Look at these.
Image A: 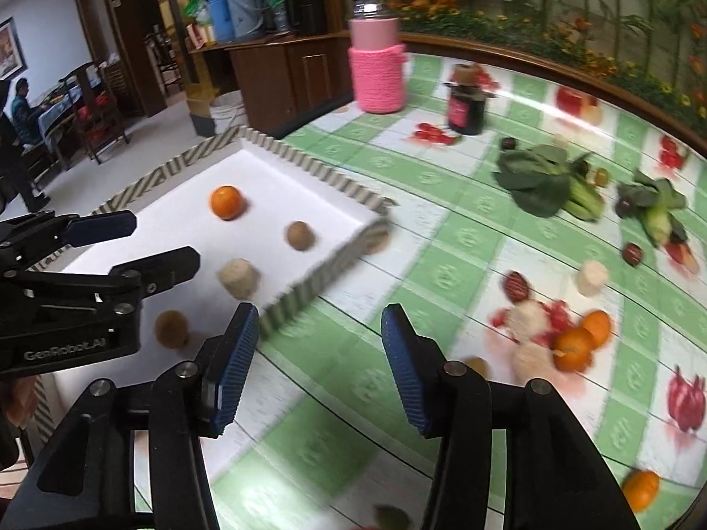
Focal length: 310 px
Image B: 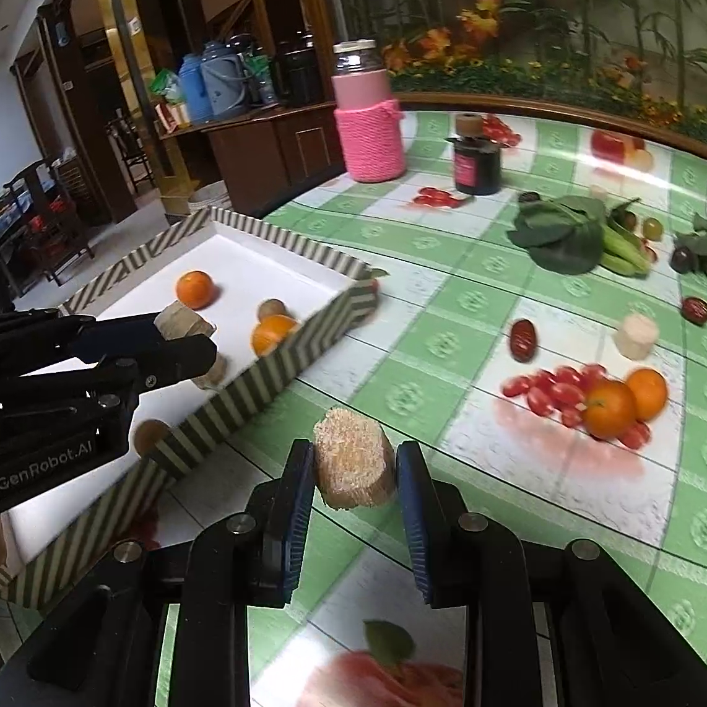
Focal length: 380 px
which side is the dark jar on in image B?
right
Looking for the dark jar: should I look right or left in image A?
right
